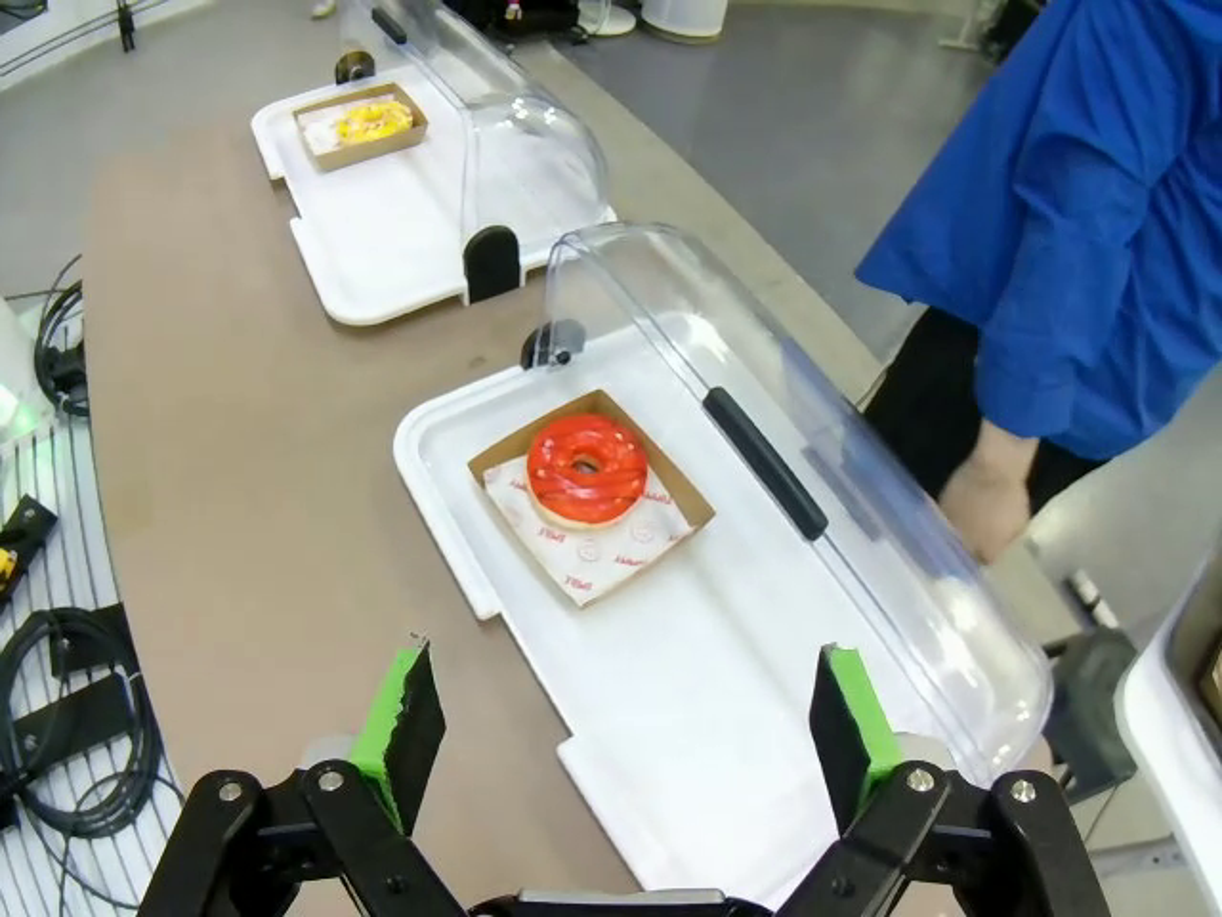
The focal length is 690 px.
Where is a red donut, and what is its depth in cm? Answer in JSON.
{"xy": [587, 467], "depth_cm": 51.9}
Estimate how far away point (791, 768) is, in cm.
43.6
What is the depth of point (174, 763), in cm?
38.9
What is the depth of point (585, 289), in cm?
47.0
